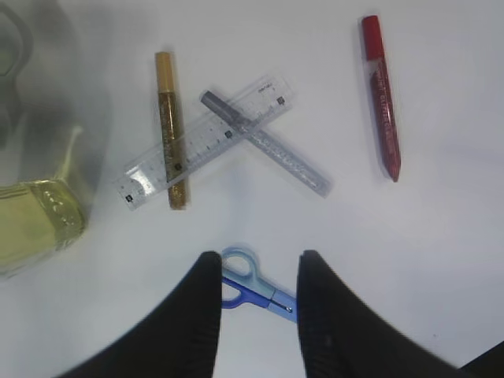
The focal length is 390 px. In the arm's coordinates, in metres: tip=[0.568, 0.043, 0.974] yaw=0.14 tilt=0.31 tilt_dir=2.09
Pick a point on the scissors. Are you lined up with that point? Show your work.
Scissors: pixel (260, 293)
Going straight down, the gripper lands at: (285, 193)
Error right in the picture: about -0.019 m
Error up in the picture: about -0.085 m
Picture right, in the arm's axes = (cos(yaw), sin(yaw)) = (cos(0.14), sin(0.14)) = (0.990, 0.140)
Picture up, in the arm's axes = (-sin(yaw), cos(yaw)) = (-0.140, 0.990)
Move = error right * picture right + error up * picture up = -0.019 * (0.990, 0.140) + (-0.085) * (-0.140, 0.990) = (-0.007, -0.087) m
New position = tip + move = (0.568, 0.043) + (-0.007, -0.087) = (0.561, -0.044) m
Distance to move = sqrt((-0.007)^2 + (-0.087)^2) = 0.087 m
Lined up (within 0.02 m)? 0.087 >= 0.02, so no
